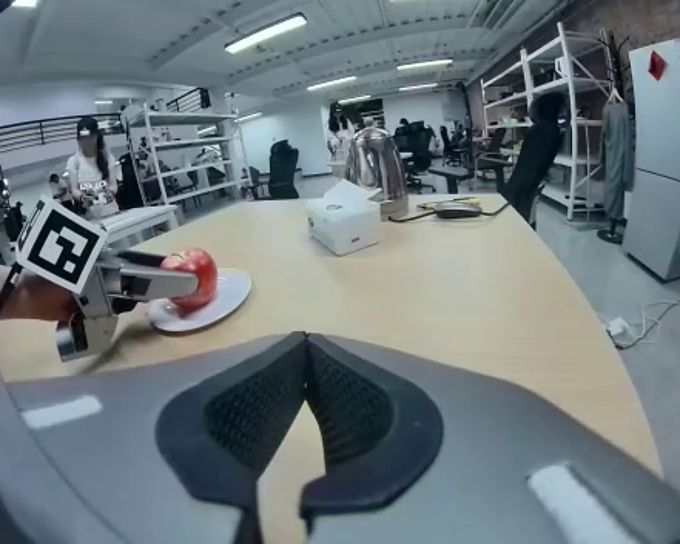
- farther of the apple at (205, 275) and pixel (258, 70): pixel (258, 70)
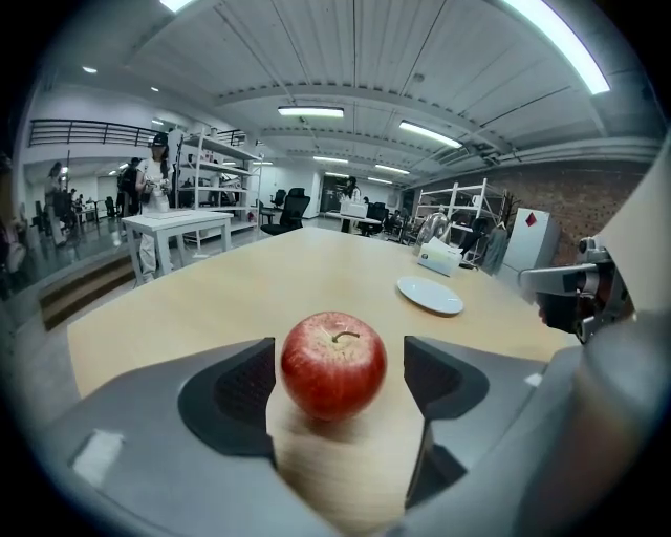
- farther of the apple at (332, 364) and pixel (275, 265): pixel (275, 265)
